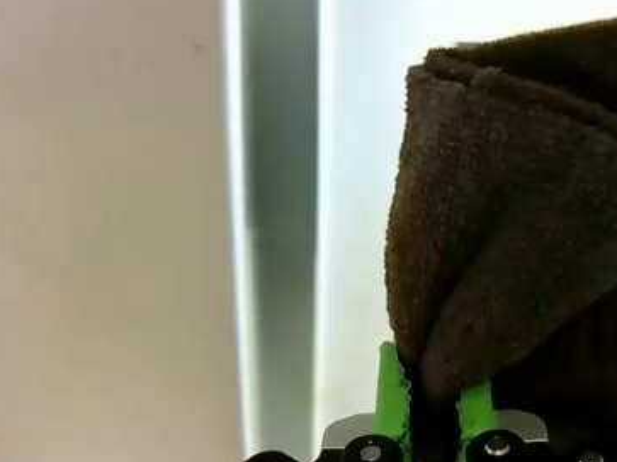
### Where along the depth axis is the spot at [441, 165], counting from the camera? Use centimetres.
The camera is 12.6 centimetres from the spot at [441, 165].

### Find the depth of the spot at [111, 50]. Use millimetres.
Estimated at 221 millimetres.

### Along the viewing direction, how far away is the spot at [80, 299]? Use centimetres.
Somewhere near 28.9 centimetres.

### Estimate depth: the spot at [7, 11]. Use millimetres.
I'd say 247 millimetres.

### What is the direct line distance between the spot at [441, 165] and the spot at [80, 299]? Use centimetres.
Best guess: 22.0 centimetres.

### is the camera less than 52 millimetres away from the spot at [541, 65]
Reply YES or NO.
NO.

